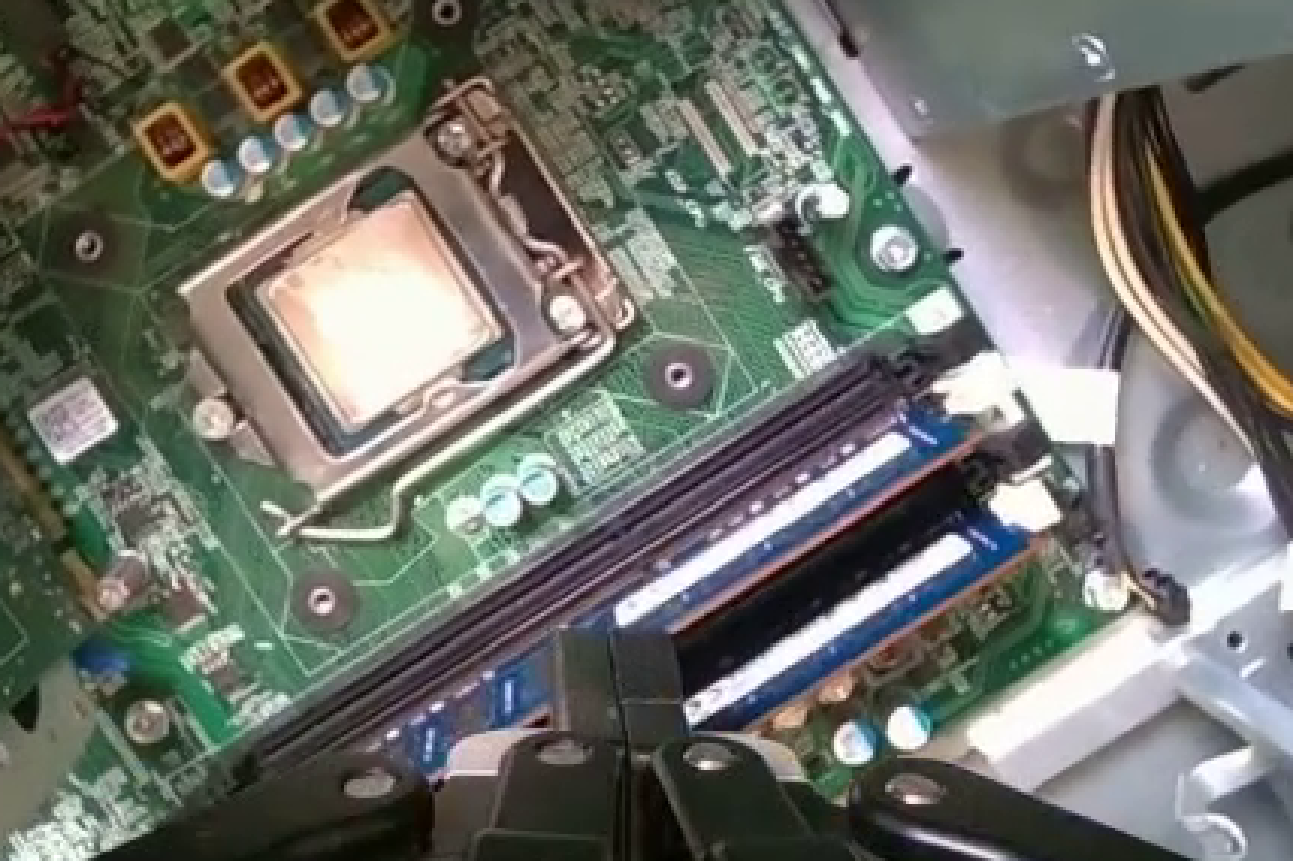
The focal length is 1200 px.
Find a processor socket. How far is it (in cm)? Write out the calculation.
Location: (433, 294)
Opposite edges: (241, 416), (566, 201)
Size in the image = √((566 - 241)² + (416 - 201)²) = 390 px
Actual size ≈ 6.8 cm
Depth = focal length · actual size / size in the image = 1200 · 6.8 / 390 = 20.9 cm
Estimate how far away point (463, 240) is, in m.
0.21
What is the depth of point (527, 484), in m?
0.21
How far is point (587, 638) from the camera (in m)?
0.15
